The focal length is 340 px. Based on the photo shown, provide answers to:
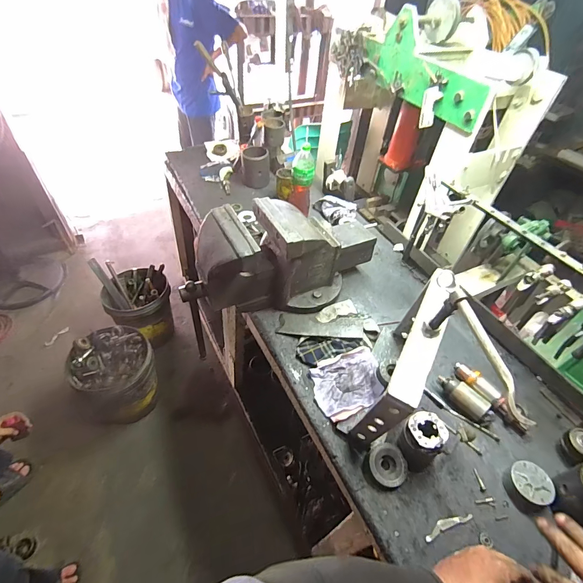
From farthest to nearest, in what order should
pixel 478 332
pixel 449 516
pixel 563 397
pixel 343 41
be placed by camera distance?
pixel 343 41
pixel 563 397
pixel 449 516
pixel 478 332

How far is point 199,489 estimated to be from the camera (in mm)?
1389

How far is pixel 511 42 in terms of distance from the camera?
41.84 inches

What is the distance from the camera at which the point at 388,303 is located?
1031mm

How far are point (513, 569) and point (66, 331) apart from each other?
2.080 meters

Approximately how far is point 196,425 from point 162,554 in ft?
1.525

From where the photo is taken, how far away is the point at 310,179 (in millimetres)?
1166

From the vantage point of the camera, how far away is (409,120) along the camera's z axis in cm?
127.2

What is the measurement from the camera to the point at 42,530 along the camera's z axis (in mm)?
1296

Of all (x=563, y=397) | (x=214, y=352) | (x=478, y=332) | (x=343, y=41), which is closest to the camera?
(x=478, y=332)

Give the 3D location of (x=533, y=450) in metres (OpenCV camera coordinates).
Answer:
(0.536, 0.352, 0.744)

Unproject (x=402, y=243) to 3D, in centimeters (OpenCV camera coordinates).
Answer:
(39.6, -17.1, 120.3)

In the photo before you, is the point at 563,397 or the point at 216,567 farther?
the point at 216,567

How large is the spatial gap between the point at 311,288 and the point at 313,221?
19.3cm

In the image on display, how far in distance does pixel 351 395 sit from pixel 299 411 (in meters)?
0.139

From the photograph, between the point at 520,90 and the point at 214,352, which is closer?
the point at 520,90

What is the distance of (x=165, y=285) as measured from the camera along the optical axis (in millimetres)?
1707

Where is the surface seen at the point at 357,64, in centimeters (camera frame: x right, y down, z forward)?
(24.3, -82.9, 122.7)

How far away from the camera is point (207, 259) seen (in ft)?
2.582

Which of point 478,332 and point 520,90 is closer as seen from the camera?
point 478,332

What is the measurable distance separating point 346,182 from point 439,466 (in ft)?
3.112

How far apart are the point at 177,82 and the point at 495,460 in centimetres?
246.9

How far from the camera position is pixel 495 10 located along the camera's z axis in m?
1.084
